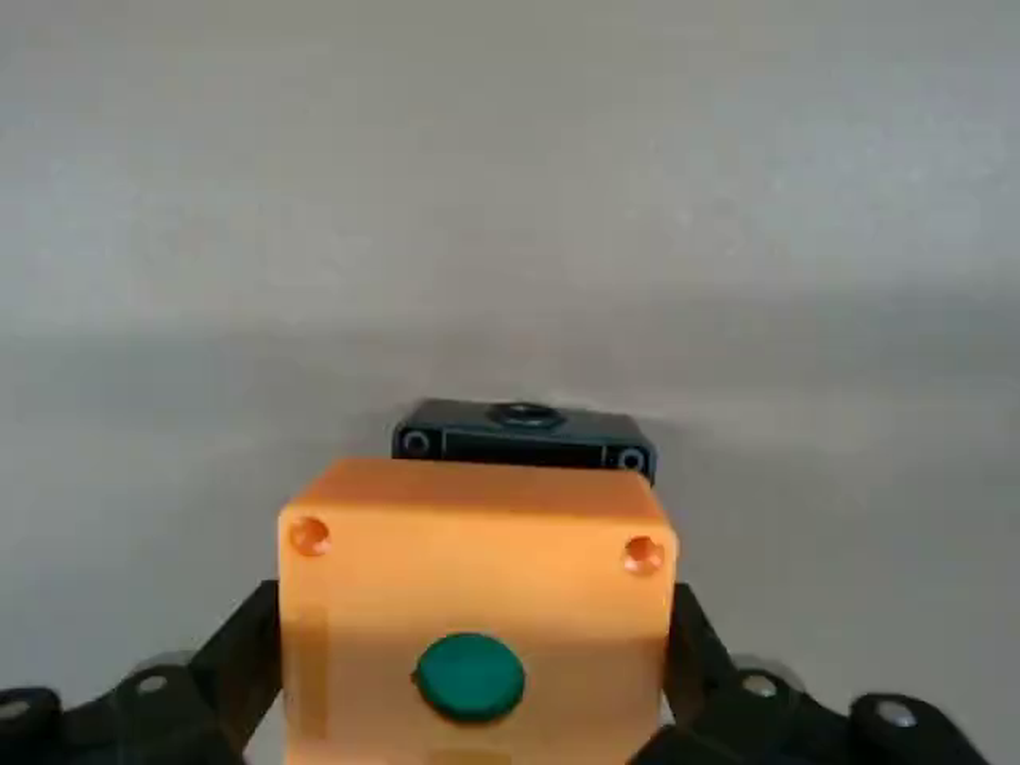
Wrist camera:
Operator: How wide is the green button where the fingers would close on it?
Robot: 2.2 centimeters
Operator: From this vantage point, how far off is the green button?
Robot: 11.7 centimeters
